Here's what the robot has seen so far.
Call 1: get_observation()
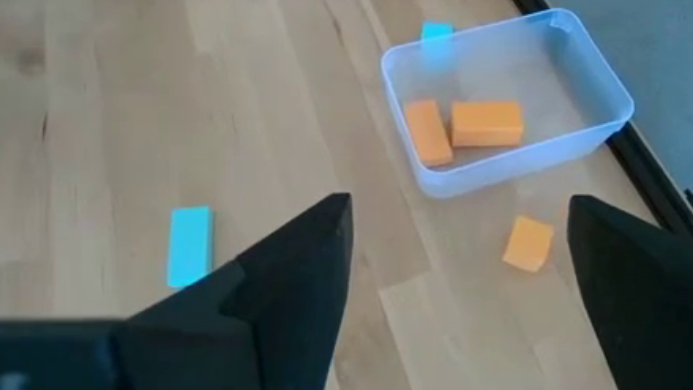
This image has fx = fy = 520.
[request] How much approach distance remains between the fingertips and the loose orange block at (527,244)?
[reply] 9.8 inches.
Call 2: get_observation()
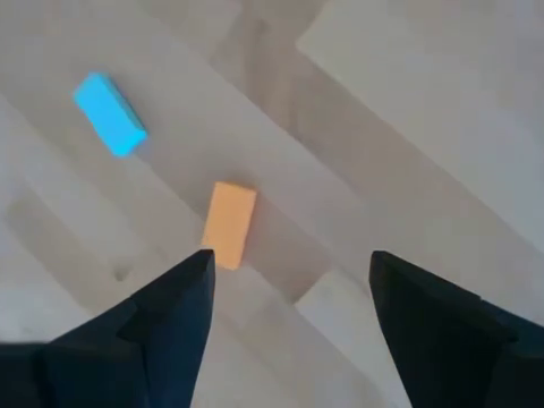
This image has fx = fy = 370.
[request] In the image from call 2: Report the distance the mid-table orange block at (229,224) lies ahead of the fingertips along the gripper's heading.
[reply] 6.1 inches.
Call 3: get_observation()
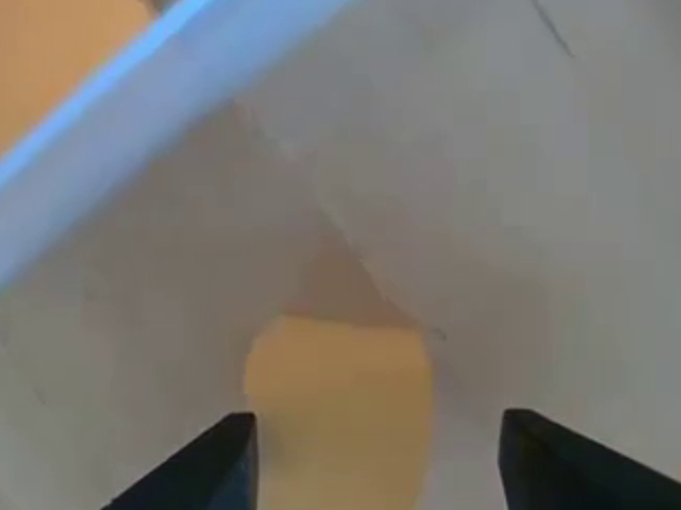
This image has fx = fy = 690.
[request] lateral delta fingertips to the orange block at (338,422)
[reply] Left by 0.3 inches.
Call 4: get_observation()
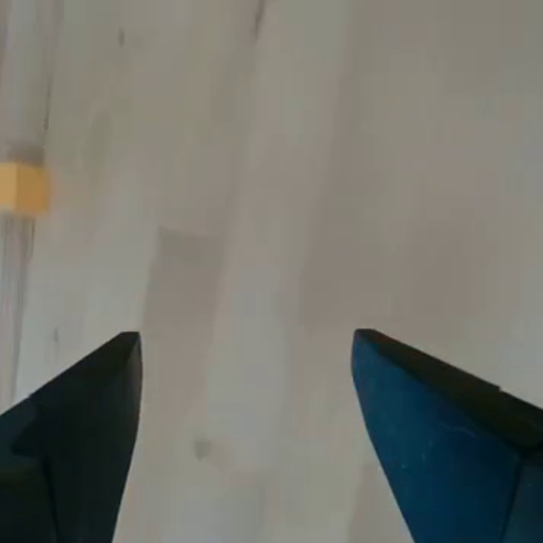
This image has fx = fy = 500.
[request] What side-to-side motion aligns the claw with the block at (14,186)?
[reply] Left by 5.3 inches.
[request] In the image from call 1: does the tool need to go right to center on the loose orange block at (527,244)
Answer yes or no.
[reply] Yes.
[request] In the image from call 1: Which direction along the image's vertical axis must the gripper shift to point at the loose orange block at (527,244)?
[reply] Down.
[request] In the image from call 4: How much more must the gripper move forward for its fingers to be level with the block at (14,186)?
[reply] 8.6 inches.
